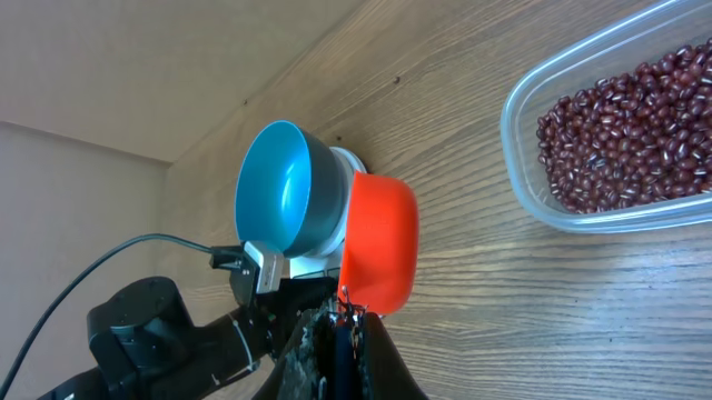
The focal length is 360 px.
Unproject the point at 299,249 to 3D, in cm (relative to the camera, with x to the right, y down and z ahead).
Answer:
(-5.7, 5.5, 38.6)

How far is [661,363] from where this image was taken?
0.226 m

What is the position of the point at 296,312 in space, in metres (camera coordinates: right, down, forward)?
(-0.058, 0.118, 0.370)

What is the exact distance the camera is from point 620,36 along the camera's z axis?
21.3cm

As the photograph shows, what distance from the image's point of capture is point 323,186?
1.212ft

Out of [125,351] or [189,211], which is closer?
[125,351]

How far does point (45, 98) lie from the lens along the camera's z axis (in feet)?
2.335

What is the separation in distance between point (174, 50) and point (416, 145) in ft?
1.502

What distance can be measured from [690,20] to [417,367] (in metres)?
0.330

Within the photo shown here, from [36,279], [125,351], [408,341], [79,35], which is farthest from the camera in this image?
[36,279]

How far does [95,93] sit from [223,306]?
0.487 metres

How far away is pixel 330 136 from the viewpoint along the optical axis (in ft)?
1.693

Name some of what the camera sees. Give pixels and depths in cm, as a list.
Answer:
- small dark red-brown beans (623, 123): 22.3 cm

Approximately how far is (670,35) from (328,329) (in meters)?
0.261

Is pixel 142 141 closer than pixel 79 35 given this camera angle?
No

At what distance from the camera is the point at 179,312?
1.004 ft

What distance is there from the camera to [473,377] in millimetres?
312

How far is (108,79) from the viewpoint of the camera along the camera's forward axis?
2.168 feet
